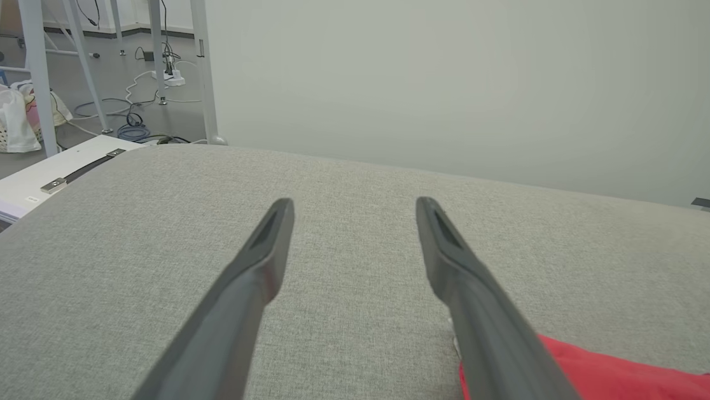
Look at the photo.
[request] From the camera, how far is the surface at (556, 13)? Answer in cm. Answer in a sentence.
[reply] The surface at (556, 13) has a depth from the camera of 51.9 centimetres.
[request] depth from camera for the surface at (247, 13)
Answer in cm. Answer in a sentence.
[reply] The camera sees the surface at (247, 13) at a depth of 55.6 centimetres.
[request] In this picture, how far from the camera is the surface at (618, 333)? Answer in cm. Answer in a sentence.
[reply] Seen from the camera, the surface at (618, 333) lies at a depth of 26.6 centimetres.
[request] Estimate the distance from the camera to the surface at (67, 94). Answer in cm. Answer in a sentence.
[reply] The scene depth at the surface at (67, 94) is 142.1 centimetres.
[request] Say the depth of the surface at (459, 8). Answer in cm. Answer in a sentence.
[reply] The z-distance from the camera to the surface at (459, 8) is 52.7 centimetres.
